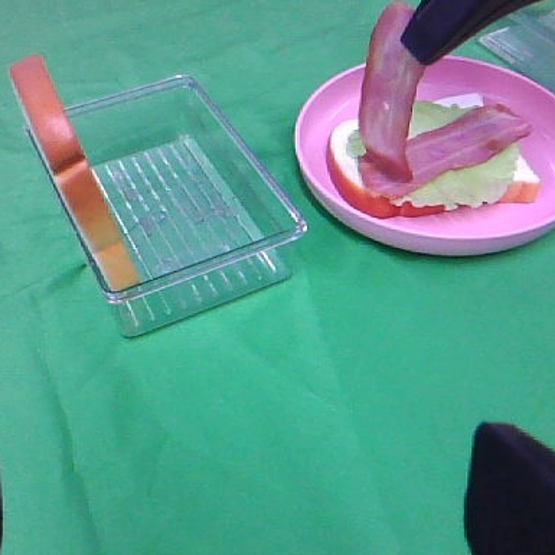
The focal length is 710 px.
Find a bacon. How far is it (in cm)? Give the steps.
Location: (485, 130)
Opposite edges: (365, 183), (519, 117)
Span in pixels = √((519 - 365)² + (183 - 117)²) = 168 px
Real span ≈ 12.6 cm
Depth = focal length · real span / span in pixels = 710 · 12.6 / 168 = 53.2 cm
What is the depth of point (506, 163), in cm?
50.1
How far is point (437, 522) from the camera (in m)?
0.364
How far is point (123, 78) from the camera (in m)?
0.633
